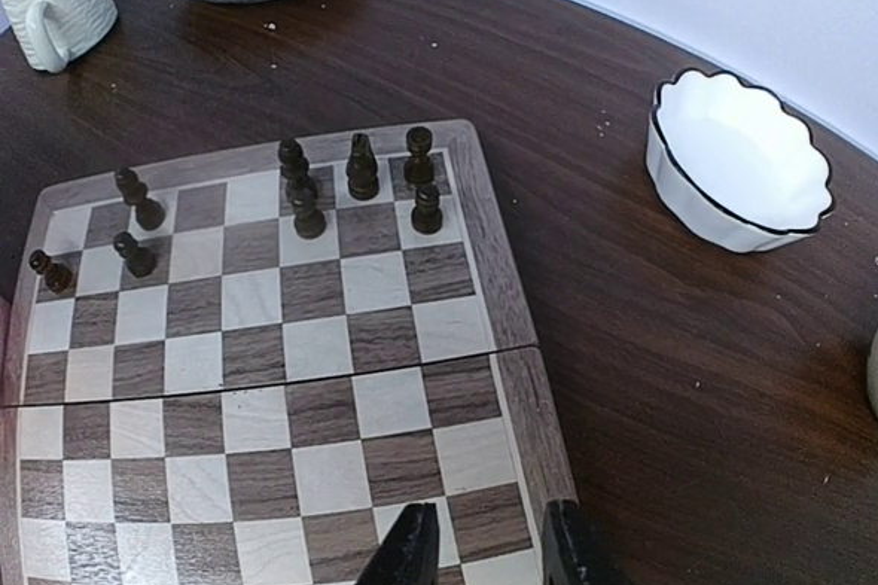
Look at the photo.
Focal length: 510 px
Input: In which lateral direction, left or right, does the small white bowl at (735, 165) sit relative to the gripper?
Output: Should be right.
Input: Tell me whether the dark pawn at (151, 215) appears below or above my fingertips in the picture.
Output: In the picture, the dark pawn at (151, 215) is above the fingertips.
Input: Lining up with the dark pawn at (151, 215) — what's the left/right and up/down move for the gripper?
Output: That's 17.9 cm left and 1.5 cm up.
